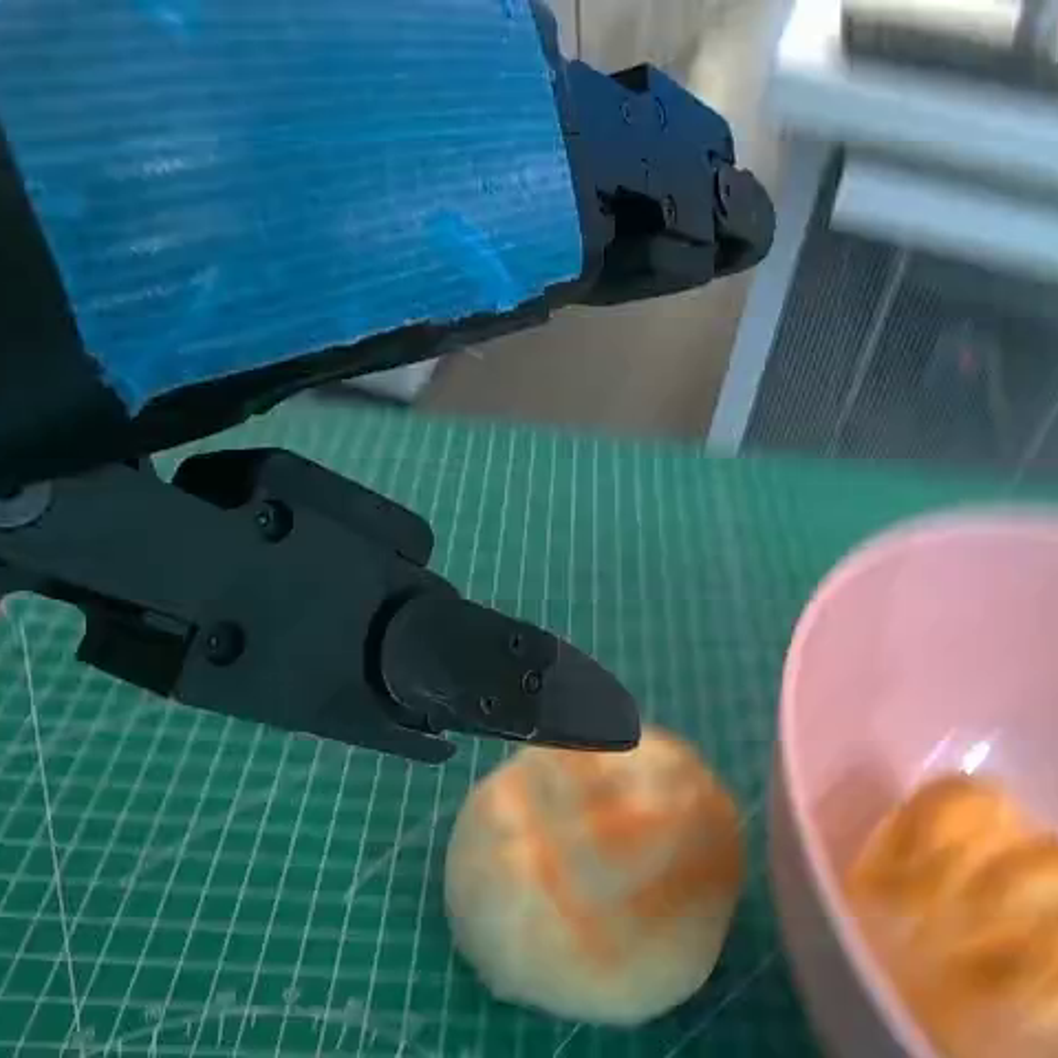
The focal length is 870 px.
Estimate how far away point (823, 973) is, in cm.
16.5
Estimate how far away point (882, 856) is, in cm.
22.4
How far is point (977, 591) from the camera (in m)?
0.257
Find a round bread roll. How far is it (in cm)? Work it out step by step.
Position in the image: (594, 869)
Opposite edges: (449, 907), (740, 860)
Apparent size = √((740 − 449)² + (907 − 860)²) = 295 px
Physical size ≈ 7.6 cm
Distance from the camera = focal length × physical size / apparent size = 870 × 7.6 / 295 = 22.4 cm
